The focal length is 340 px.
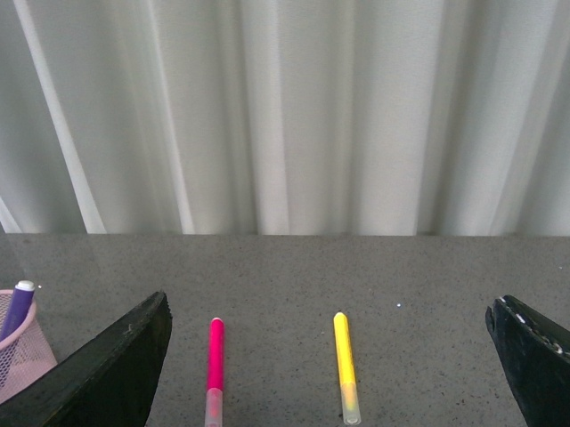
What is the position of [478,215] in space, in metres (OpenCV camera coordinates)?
(0.323, 0.004, 0.551)

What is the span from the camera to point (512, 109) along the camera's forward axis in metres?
0.464

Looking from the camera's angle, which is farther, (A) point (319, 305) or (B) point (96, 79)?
(B) point (96, 79)

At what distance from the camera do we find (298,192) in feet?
1.828

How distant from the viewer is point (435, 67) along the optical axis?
1.451 ft

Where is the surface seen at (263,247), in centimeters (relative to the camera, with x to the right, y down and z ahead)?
(-3.5, 5.6, 55.1)

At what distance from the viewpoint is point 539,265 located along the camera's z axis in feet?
1.604

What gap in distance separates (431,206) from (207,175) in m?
0.388

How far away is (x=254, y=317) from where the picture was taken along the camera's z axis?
1.385ft

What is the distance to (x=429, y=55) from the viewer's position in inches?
17.21

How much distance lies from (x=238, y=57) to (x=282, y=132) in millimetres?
122

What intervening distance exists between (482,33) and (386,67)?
0.141 meters

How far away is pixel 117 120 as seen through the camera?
0.532 meters

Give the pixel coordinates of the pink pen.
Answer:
(215,357)

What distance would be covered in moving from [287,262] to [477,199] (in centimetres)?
32.6

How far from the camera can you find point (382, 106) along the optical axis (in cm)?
48.6

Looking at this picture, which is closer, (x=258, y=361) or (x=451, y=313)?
(x=258, y=361)
